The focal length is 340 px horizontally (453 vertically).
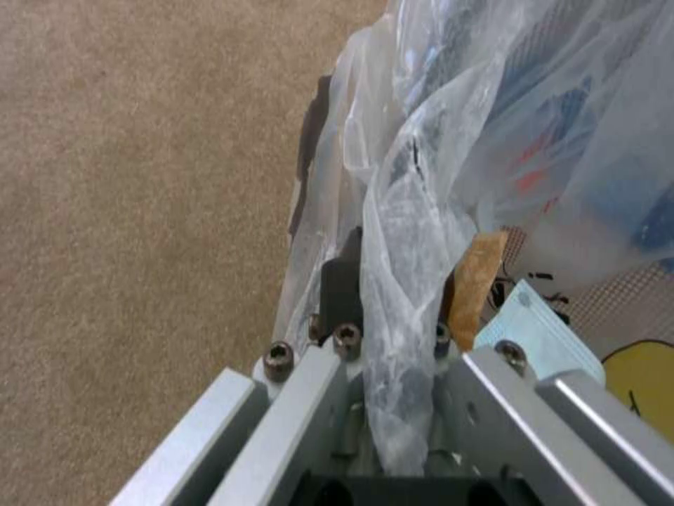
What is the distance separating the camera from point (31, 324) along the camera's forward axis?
11.46 inches

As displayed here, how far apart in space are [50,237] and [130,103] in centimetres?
14.9

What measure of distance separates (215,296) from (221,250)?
0.041 metres

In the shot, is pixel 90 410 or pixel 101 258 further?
pixel 101 258

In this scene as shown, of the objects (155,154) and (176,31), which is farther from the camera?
(176,31)

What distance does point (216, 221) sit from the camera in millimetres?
379

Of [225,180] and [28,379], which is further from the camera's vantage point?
[225,180]

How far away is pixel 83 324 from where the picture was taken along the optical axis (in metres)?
0.302

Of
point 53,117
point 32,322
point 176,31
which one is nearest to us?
point 32,322

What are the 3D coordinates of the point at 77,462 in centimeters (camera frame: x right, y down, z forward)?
(-20.3, 11.9, 26.6)

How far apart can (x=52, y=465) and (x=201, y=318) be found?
0.135 metres

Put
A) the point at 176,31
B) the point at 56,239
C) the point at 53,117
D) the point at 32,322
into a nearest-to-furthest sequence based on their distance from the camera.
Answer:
the point at 32,322, the point at 56,239, the point at 53,117, the point at 176,31

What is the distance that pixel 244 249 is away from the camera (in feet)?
1.232

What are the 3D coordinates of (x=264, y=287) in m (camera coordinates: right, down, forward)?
(-0.078, 0.024, 0.366)

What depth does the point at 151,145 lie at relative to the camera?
39.0 cm

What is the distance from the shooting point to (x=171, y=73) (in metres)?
0.439

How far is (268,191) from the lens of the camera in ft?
1.356

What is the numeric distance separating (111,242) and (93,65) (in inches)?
7.56

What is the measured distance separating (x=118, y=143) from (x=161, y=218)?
90 millimetres

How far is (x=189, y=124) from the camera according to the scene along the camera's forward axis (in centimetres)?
41.7

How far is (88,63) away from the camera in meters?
0.408

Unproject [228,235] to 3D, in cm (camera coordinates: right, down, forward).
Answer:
(-11.9, -1.8, 37.6)

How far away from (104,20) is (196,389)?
0.387m
